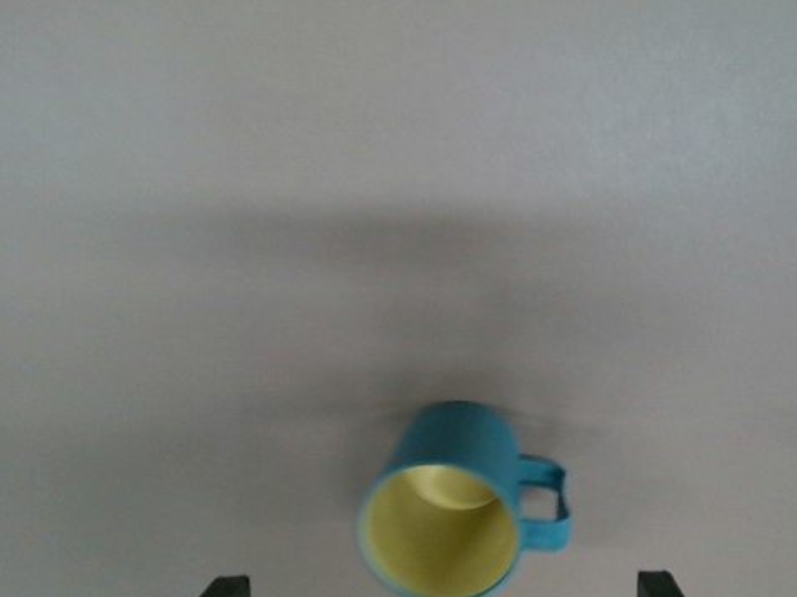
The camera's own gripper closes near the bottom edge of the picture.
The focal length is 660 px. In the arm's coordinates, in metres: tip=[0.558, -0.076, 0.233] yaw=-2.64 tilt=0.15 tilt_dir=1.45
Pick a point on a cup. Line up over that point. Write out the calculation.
Cup: pixel (444, 533)
Spot straight below the gripper: (501, 350)
Error right in the image ≈ -0.034 m
Error up in the image ≈ -0.109 m
Image right, in the arm's axes = (cos(yaw), sin(yaw)) = (cos(-2.64), sin(-2.64)) = (-0.877, -0.481)
Image up, in the arm's axes = (-sin(yaw), cos(yaw)) = (0.481, -0.877)
Move = error right · image right + error up · image up = -0.034 · (-0.877, -0.481) + (-0.109) · (0.481, -0.877) = (-0.023, 0.112) m
Goal = tip + move = (0.558, -0.076) + (-0.023, 0.112) = (0.535, 0.036) m
Length of the move = √((-0.023)² + 0.112²) = 0.114 m
Lined up before the move (within 0.02 m)? 0.114 ≥ 0.02, so no
